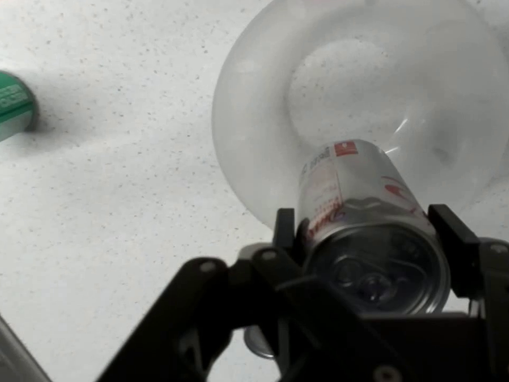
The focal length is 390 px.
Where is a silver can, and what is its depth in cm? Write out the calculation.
Location: (375, 256)
Opposite edges: (301, 239), (427, 220)
Size in pixels = sqrt((427 - 301)^2 + (239 - 220)^2) = 127 px
Physical size: about 4.7 cm
Distance from the camera = focal length * physical size / size in pixels = 390 * 4.7 / 127 = 14.4 cm
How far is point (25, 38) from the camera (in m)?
0.328
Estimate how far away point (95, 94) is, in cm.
34.8
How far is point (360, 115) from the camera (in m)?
0.346
